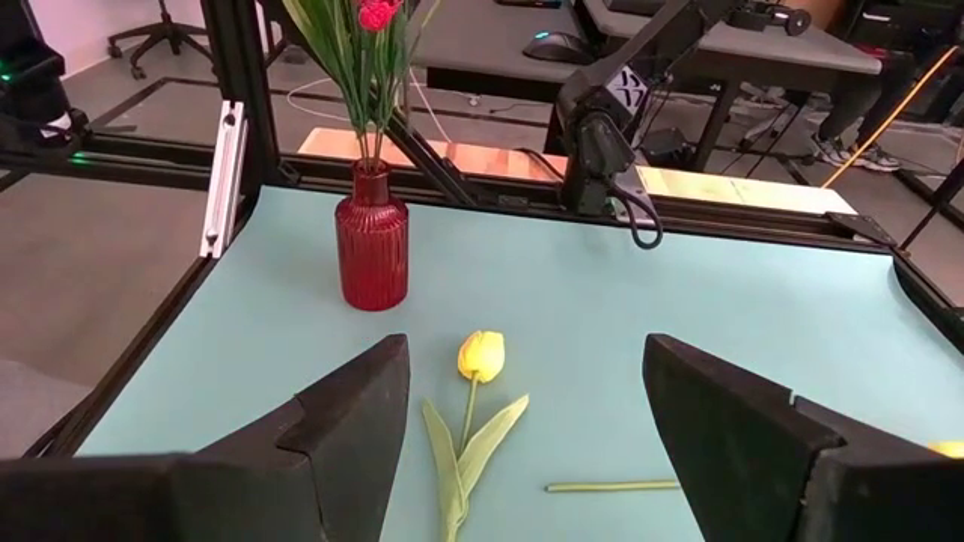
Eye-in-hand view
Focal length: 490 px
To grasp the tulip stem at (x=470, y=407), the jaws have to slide left.
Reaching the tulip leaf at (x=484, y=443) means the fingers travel 2 cm left, 17 cm down and 17 cm forward.
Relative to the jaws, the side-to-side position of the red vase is 10 cm left.
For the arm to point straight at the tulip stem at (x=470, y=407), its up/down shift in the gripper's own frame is 16 cm down.
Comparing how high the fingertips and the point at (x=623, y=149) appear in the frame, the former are lower.
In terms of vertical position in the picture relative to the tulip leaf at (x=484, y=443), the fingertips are further up.
